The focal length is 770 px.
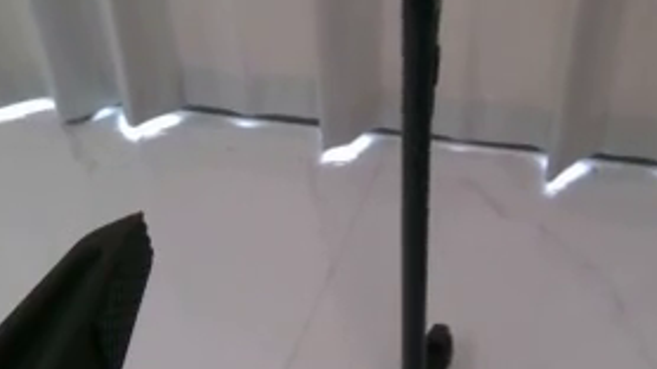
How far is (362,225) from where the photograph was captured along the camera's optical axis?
1.286 metres

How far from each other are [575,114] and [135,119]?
82.6cm

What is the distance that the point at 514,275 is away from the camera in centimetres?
116.9

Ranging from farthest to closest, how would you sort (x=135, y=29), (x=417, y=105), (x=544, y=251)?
(x=135, y=29) → (x=544, y=251) → (x=417, y=105)

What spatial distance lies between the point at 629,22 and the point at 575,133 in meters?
0.201

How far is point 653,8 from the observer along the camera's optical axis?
1.226m

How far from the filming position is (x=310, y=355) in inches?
41.50

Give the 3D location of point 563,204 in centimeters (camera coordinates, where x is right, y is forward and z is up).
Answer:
(41.0, 130.9, -3.5)

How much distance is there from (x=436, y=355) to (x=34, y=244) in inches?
27.30

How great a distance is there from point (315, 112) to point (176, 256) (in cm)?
42.7

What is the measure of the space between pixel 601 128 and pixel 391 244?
446mm

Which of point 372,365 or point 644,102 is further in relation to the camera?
point 644,102

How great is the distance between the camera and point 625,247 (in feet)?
3.980

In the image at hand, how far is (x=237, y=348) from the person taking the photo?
106.9cm

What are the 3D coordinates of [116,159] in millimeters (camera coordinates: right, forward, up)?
(-392, 1483, 43)

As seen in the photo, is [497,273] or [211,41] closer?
[497,273]

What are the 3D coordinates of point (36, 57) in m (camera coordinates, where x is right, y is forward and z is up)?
(-0.567, 1.576, 0.244)

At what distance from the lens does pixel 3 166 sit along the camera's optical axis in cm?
147.2

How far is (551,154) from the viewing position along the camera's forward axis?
1325 millimetres

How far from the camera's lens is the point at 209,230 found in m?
1.297

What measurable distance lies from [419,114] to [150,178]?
92.2 centimetres

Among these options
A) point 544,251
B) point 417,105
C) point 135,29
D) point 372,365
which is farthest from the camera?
point 135,29

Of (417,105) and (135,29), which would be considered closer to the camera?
(417,105)
